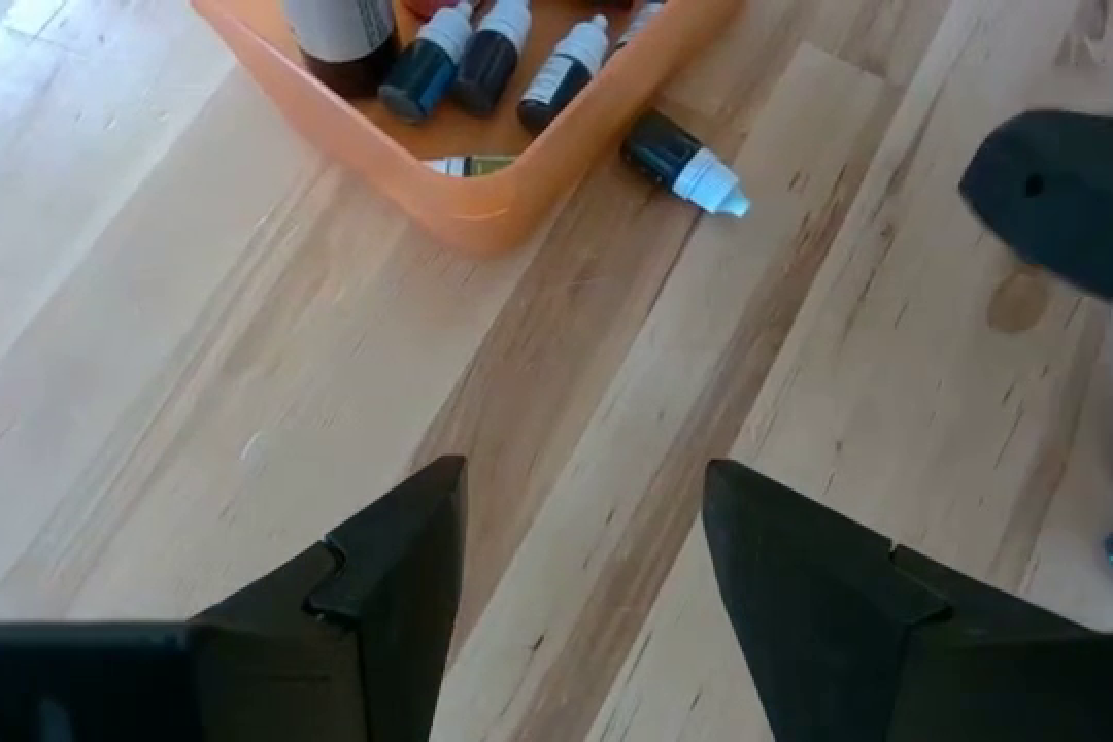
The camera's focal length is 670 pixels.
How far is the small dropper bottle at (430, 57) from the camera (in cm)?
22.8
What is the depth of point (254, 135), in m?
0.242
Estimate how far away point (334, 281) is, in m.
0.229
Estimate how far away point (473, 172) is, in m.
0.221
